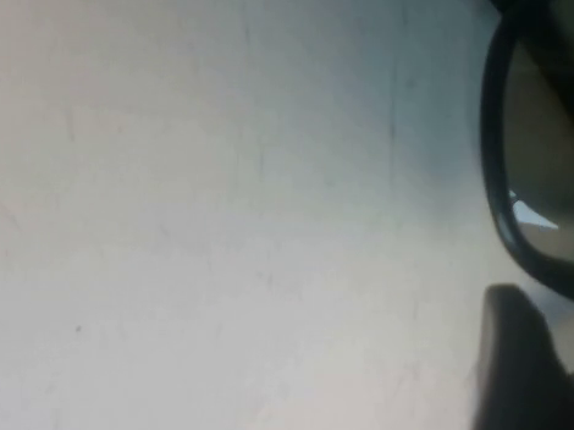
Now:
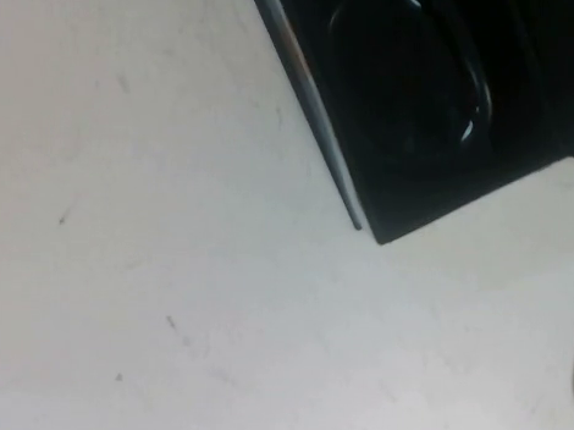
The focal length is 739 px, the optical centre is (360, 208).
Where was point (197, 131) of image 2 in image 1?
out of view
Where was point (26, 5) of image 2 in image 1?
out of view
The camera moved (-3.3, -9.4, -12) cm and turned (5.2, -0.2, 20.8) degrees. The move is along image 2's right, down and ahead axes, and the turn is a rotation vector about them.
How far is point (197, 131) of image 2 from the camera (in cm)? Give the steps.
Match in image 1: out of view, so can't triangulate
Depth by eye ≈ 22.8 cm
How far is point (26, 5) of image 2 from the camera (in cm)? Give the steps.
Match in image 1: out of view, so can't triangulate
Depth by eye ≈ 21.5 cm
